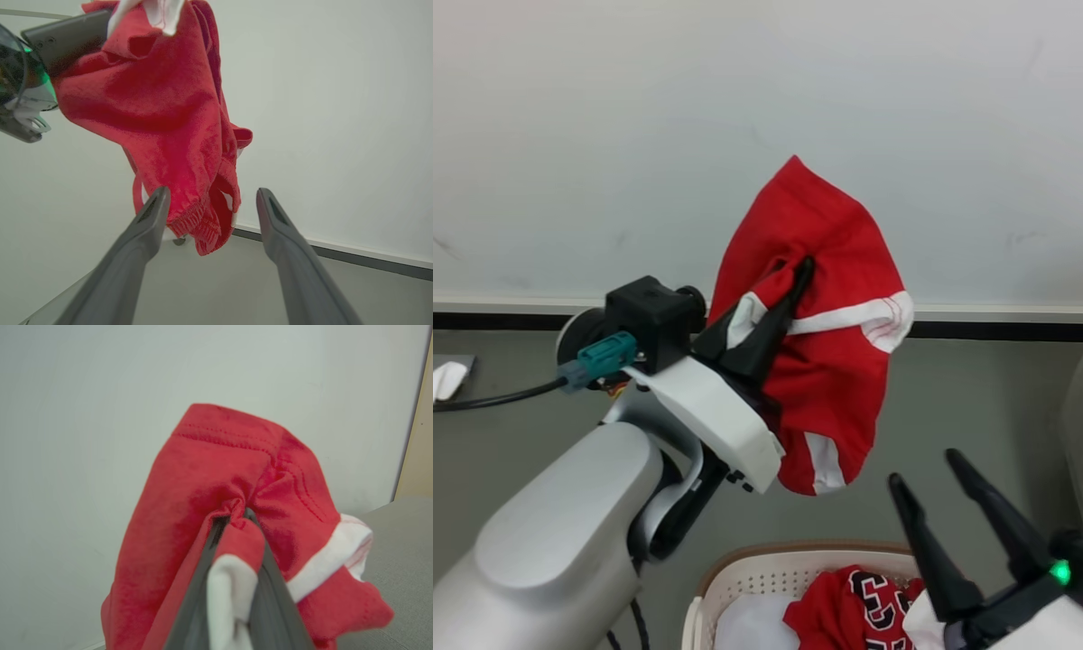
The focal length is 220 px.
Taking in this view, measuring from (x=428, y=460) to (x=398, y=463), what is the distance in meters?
0.176

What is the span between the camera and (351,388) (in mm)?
940

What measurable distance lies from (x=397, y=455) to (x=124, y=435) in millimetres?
1648

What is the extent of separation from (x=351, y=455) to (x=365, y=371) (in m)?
0.386

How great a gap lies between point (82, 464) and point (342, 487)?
3.671 ft

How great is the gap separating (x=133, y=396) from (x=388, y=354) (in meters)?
1.241

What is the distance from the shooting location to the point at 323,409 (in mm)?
881

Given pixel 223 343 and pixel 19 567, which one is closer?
pixel 19 567

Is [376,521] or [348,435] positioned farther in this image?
[348,435]

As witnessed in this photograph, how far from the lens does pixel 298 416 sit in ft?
2.695

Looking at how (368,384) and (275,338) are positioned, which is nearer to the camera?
(275,338)

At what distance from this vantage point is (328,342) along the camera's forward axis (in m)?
0.808

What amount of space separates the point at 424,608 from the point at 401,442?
4.465ft

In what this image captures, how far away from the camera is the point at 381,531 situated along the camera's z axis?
2.148 feet

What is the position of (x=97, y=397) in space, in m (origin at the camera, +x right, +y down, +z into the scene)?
(-0.263, -0.200, 0.506)

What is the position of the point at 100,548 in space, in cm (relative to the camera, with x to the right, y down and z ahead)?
(-30.4, 16.2, 58.1)

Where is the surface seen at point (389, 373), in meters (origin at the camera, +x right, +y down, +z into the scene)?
(0.895, -0.596, 1.068)

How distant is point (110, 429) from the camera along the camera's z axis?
1.746 ft

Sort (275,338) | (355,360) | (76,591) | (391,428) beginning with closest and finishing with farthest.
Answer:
(76,591), (275,338), (355,360), (391,428)

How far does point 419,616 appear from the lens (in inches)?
14.83

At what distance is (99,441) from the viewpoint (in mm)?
528

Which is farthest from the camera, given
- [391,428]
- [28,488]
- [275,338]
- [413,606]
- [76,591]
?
[391,428]

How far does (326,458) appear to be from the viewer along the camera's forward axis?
3.192 feet
